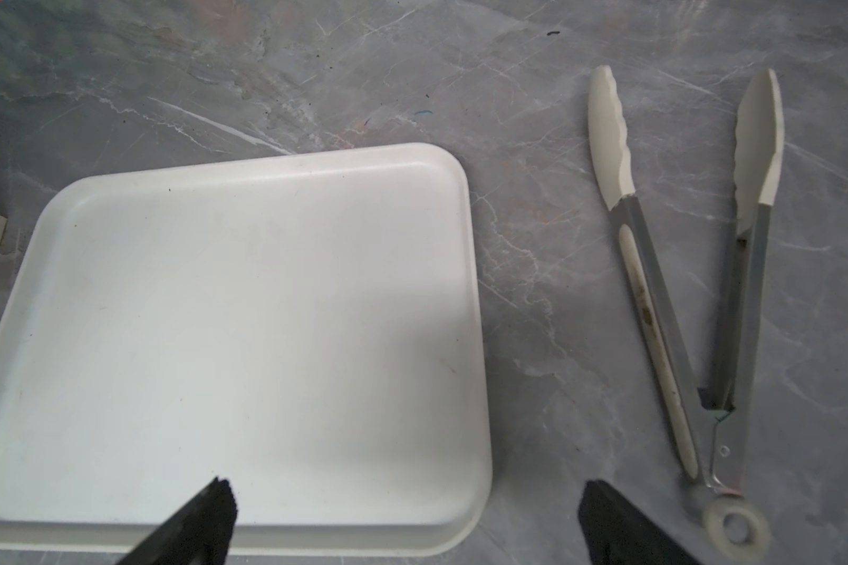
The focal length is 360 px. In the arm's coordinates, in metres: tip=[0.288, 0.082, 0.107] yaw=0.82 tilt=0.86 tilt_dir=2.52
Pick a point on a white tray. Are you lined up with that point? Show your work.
White tray: pixel (239, 328)
Going straight down, the gripper lands at: (429, 476)
Gap right in the image ≈ -0.114 m
Gap up in the image ≈ 0.078 m
Image right, in the arm's axes = (cos(yaw), sin(yaw)) = (cos(0.82), sin(0.82)) = (0.682, 0.731)
Image up, in the arm's axes = (-sin(yaw), cos(yaw)) = (-0.731, 0.682)
Move = gap right · image right + gap up · image up = -0.114 · (0.682, 0.731) + 0.078 · (-0.731, 0.682) = (-0.135, -0.030) m
Target = tip + move = (0.288, 0.082) + (-0.135, -0.030) = (0.153, 0.052) m
Distance to move = √((-0.135)² + (-0.030)²) = 0.138 m
Lined up (within 0.02 m)? 0.138 ≥ 0.02, so no
